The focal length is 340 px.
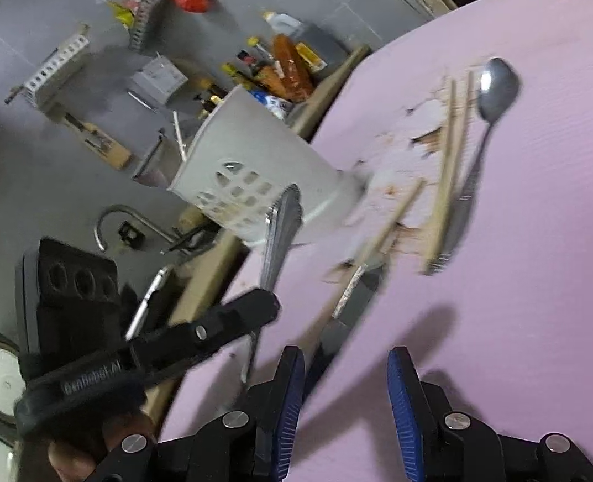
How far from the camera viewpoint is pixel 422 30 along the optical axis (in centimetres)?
40.2

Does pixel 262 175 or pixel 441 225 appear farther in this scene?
pixel 262 175

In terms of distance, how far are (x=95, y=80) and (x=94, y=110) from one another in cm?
12.2

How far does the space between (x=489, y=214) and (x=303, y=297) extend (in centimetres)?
13.9

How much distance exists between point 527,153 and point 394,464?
6.25 inches

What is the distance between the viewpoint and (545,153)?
0.130 meters

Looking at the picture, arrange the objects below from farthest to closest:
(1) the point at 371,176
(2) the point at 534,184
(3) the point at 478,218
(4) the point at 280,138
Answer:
(1) the point at 371,176 > (4) the point at 280,138 > (3) the point at 478,218 > (2) the point at 534,184

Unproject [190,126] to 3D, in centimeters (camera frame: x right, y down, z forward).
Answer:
(-36.3, -38.9, 107.1)

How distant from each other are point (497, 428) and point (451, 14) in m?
0.496

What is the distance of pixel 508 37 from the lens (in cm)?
21.9

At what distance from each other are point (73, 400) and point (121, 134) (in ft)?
3.433

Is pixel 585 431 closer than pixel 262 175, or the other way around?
pixel 585 431

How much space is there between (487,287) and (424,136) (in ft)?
0.490

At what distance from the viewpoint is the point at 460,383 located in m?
0.106

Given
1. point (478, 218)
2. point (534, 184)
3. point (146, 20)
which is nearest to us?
point (534, 184)

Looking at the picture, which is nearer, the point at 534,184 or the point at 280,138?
the point at 534,184

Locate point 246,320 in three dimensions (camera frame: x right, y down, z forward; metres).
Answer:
(-0.025, 0.039, 0.165)

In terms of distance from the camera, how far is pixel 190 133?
1.066 metres

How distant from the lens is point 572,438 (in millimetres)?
60

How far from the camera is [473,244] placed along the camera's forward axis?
0.141 meters

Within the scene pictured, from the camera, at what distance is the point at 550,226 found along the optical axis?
0.109 meters

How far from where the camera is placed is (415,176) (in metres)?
0.214

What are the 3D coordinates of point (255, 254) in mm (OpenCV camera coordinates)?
(-49, 15, 397)
